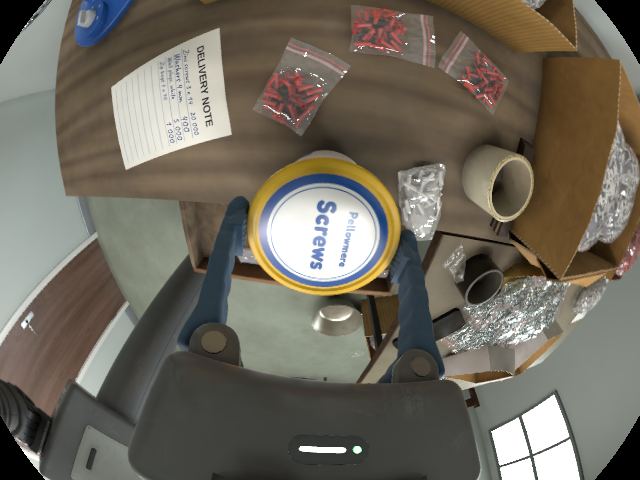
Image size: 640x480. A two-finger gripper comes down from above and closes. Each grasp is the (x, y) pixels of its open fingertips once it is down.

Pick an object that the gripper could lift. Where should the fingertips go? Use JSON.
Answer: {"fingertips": [[453, 288], [493, 256]]}

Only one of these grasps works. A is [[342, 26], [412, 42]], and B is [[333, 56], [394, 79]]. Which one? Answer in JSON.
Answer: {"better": "A", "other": "misses"}

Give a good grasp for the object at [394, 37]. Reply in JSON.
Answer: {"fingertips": [[343, 24], [412, 39]]}

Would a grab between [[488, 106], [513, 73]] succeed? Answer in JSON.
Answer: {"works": false, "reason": "slips"}

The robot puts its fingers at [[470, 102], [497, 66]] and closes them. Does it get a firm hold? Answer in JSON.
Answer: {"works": true}

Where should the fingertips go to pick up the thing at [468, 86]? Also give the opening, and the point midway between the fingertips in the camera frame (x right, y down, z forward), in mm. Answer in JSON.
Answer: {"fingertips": [[461, 57], [500, 104]], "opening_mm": 83, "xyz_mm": [205, -200, 170]}

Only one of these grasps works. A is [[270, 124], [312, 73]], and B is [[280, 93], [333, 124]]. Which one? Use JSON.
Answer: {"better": "A", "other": "finger_hits_object"}

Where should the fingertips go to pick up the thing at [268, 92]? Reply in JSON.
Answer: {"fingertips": [[261, 79], [320, 119]]}

